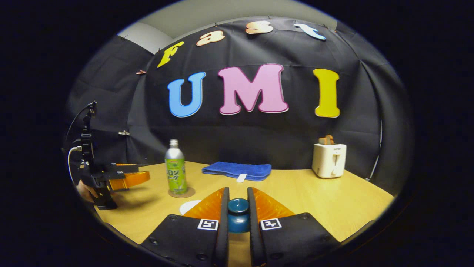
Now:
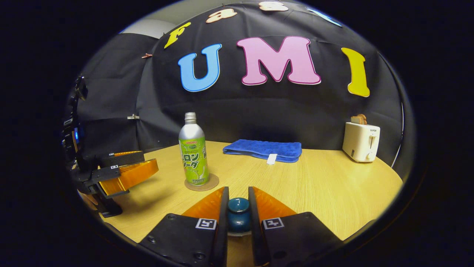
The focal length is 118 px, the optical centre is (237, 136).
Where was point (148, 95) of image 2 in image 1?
[139, 114]
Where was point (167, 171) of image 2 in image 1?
[154, 183]
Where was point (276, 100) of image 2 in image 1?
[248, 127]
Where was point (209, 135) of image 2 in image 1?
[189, 156]
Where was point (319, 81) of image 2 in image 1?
[286, 109]
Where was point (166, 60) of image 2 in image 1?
[157, 81]
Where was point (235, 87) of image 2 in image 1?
[214, 115]
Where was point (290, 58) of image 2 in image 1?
[262, 88]
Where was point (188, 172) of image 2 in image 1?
[171, 183]
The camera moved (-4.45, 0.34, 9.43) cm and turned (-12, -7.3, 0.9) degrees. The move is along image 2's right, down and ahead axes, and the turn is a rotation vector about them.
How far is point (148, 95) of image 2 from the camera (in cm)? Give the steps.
Match in image 1: (139, 114)
Lens distortion: too large to triangulate
Depth ≈ 72.9 cm
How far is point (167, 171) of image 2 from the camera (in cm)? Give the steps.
Match in image 1: (154, 183)
Lens distortion: too large to triangulate
Depth ≈ 34.1 cm
